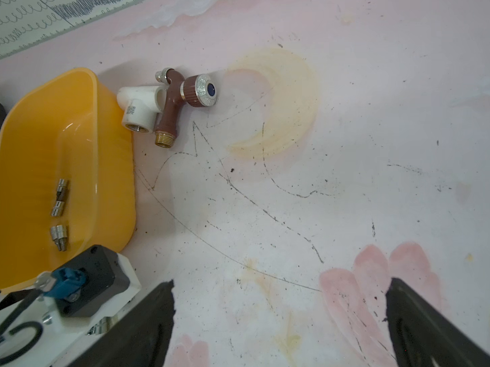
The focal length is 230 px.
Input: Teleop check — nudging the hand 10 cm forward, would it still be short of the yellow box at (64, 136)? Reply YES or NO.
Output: YES
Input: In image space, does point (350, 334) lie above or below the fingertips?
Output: below
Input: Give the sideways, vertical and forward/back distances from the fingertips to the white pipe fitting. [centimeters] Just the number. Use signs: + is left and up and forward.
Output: 18.5, 2.2, 23.9
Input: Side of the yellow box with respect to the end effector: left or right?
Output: left
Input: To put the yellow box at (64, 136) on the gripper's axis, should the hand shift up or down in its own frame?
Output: down
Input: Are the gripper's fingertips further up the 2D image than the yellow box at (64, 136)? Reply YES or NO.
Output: NO
